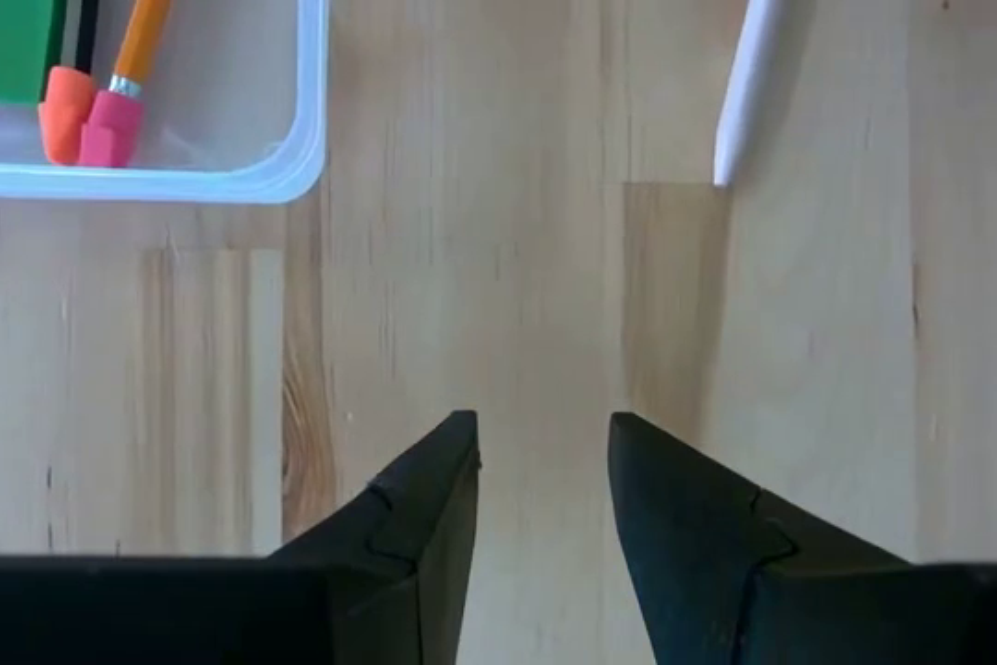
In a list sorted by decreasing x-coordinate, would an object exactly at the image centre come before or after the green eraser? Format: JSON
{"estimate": "before"}
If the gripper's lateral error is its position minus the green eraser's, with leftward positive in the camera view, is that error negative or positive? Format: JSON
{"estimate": "negative"}
